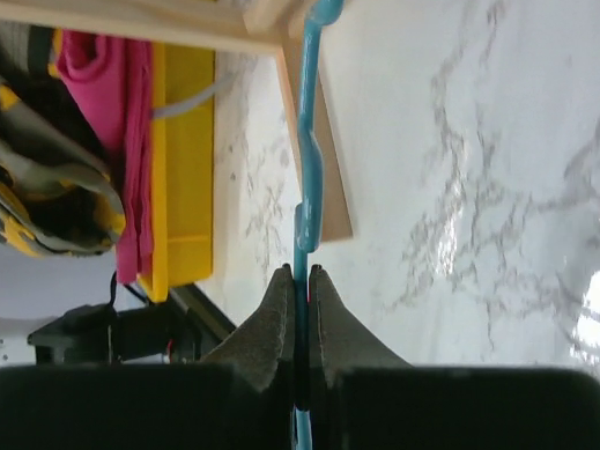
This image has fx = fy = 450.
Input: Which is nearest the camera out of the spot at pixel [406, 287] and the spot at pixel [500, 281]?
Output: The spot at pixel [500, 281].
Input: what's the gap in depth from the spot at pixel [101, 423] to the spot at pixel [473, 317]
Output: 6.7 inches.
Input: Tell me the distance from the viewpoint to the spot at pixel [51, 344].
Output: 19.3 inches.
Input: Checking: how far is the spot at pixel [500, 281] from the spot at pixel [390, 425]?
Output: 7.0 inches.
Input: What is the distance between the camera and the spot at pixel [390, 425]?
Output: 1.2 inches.
